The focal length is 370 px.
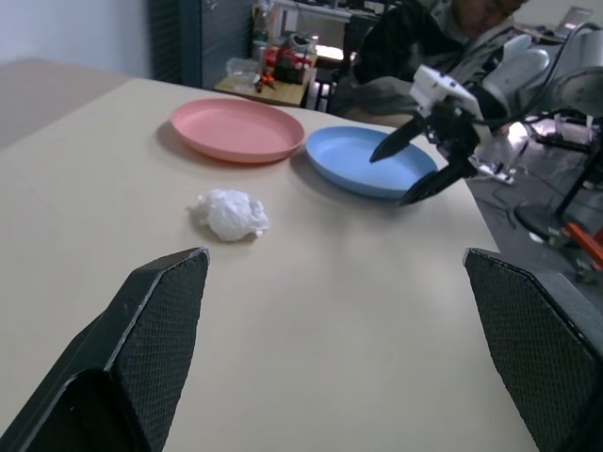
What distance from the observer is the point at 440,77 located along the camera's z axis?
1.206 feet

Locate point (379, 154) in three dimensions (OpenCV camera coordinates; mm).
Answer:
(98, -91, 454)

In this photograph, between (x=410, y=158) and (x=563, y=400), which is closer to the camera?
(x=563, y=400)

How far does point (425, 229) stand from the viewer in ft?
1.40

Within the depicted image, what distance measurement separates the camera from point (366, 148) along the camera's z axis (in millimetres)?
573

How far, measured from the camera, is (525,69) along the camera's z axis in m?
0.38

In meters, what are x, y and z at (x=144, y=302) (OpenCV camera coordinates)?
(-0.028, 0.014, 0.068)

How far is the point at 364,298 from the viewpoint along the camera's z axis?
12.64 inches

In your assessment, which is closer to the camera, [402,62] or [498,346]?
[498,346]

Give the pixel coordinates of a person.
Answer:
(424,39)

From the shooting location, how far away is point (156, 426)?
68 mm

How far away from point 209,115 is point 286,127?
11.9cm

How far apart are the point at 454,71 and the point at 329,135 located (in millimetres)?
671

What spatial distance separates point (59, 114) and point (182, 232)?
0.32m

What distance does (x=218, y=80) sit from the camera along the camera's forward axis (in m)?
1.13

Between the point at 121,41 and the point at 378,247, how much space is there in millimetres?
899

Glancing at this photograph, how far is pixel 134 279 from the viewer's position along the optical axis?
0.07 meters

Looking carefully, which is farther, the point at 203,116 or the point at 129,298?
the point at 203,116
